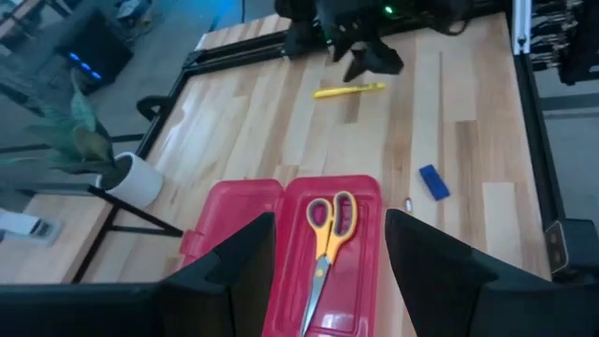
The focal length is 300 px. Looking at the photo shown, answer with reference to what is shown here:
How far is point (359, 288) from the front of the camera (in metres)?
0.37

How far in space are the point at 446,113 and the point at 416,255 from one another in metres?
0.43

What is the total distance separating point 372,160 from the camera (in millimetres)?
464

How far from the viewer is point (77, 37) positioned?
10.392 ft

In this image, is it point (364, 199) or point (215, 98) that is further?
point (215, 98)

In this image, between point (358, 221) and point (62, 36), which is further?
point (62, 36)

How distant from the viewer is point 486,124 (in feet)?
1.38

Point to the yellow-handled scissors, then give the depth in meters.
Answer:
(327, 233), 0.412 meters

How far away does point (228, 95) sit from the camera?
0.71 m

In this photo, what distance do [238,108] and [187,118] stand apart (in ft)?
0.48

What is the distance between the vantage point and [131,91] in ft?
9.95

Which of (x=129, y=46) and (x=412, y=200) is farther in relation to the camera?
(x=129, y=46)

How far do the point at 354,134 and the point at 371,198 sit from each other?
0.13 meters

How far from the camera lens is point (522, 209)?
35.0 centimetres

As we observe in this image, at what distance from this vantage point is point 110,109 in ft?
9.81

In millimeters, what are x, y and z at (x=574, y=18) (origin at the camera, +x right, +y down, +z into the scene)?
(458, -259, 507)

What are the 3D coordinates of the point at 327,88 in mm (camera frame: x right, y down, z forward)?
(48, -162, 589)

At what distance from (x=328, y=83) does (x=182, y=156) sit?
34.9 centimetres
